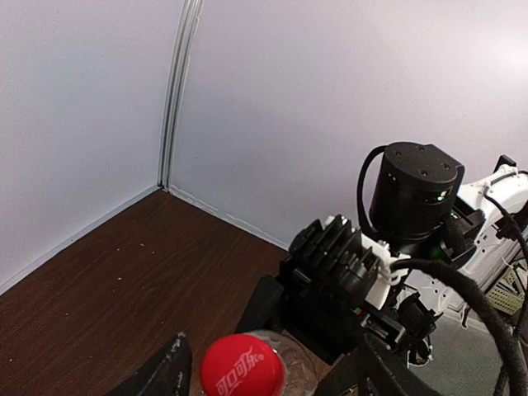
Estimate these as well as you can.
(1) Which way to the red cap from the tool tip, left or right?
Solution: left
